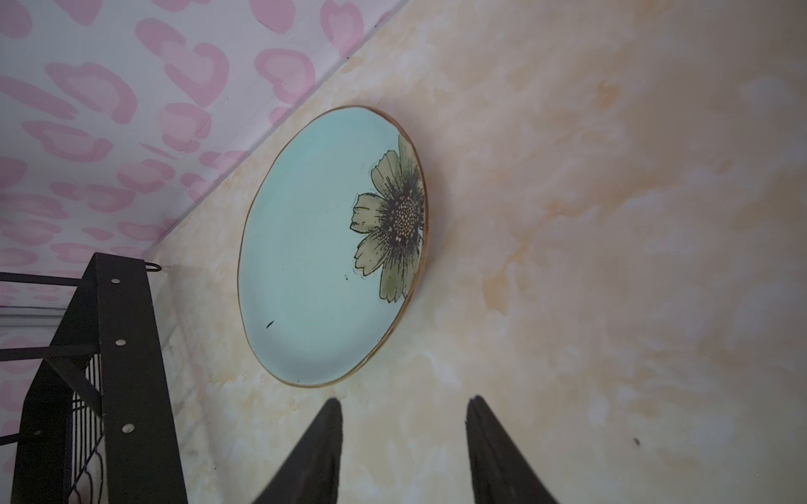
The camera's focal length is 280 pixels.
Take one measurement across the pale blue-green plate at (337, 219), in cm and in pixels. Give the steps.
True size ≈ 19.4 cm
Edge pixels: (310, 386), (357, 107)
Size in the image = √((357 - 310)² + (386 - 107)²) = 283 px
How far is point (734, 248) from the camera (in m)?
0.12
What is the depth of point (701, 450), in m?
0.11
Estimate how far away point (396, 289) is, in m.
0.18
